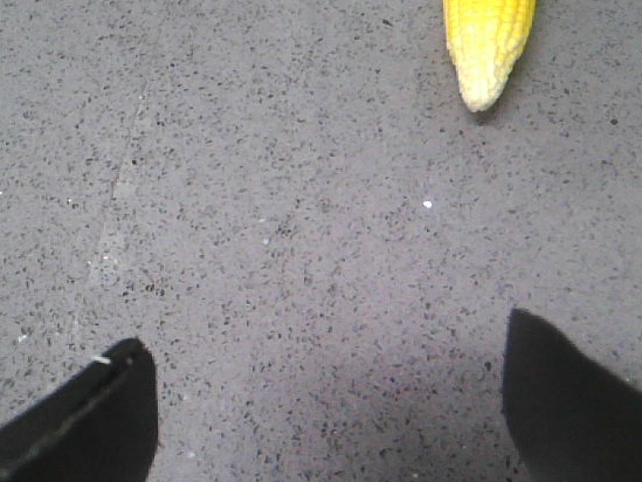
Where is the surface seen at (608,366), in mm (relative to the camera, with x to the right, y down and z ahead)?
(117, 51, 237)

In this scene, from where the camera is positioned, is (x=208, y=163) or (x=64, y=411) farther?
(x=208, y=163)

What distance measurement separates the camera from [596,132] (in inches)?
11.11

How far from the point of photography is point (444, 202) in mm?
269

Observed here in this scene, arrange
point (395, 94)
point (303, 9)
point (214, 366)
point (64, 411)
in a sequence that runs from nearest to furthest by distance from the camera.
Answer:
point (64, 411), point (214, 366), point (395, 94), point (303, 9)

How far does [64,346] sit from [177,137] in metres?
0.11

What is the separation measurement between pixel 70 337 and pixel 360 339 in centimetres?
12.3

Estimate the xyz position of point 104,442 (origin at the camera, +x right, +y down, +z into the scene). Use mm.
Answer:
(-34, 32, 94)

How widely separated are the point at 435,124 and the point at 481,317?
0.10 metres

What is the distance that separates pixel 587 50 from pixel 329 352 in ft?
0.69

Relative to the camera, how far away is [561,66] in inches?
11.77

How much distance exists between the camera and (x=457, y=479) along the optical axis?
0.731 ft

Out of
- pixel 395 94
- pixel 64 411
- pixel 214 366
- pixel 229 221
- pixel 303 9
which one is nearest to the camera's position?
pixel 64 411

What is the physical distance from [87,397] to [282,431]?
0.496ft

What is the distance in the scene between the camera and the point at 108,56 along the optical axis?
30.9 cm

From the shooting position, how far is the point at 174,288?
0.840ft

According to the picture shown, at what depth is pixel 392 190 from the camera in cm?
27.3

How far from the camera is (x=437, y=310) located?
248mm

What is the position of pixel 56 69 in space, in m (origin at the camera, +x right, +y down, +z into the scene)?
(-0.141, -0.091, 0.307)

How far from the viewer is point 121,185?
0.28m

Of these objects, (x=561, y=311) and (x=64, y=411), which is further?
(x=561, y=311)

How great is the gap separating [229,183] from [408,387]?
0.409ft

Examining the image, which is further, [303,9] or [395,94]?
[303,9]
